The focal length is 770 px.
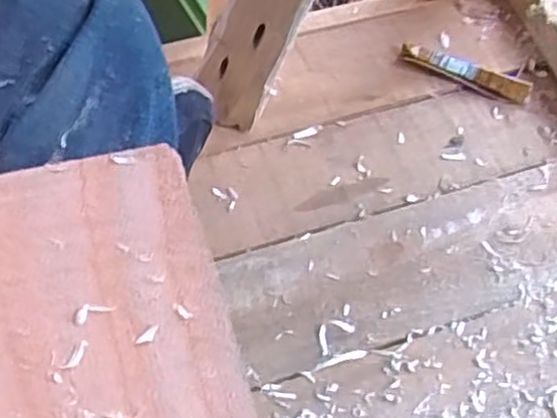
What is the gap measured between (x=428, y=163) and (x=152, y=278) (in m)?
0.348

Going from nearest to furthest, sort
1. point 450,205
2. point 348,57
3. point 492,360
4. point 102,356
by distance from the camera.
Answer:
point 102,356
point 492,360
point 450,205
point 348,57

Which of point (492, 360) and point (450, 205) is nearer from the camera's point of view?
point (492, 360)

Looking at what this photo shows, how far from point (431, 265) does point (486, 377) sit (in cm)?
8.2

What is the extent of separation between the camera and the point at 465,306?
513mm

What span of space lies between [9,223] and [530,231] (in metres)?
0.384

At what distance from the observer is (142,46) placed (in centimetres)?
35.0

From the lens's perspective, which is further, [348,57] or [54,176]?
[348,57]

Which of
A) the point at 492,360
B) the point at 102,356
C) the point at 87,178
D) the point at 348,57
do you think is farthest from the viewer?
the point at 348,57

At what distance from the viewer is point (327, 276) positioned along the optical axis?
20.43 inches

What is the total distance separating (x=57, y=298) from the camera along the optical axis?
26.2cm

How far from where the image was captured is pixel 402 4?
0.645 meters

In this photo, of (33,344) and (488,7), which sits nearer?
(33,344)

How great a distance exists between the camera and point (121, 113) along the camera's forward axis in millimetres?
331

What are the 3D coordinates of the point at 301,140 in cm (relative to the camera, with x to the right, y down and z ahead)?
(1.7, -5.2, 57.7)

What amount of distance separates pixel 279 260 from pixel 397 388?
11.5 centimetres

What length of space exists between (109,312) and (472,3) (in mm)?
493

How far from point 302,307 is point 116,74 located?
0.759ft

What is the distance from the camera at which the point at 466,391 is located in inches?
19.06

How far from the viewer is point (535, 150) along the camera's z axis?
1.906 feet

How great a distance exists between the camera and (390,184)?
561 millimetres

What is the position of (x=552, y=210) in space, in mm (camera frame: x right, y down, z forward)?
(197, 1, 551)

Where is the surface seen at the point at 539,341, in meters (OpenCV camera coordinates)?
(0.171, 0.087, 0.504)
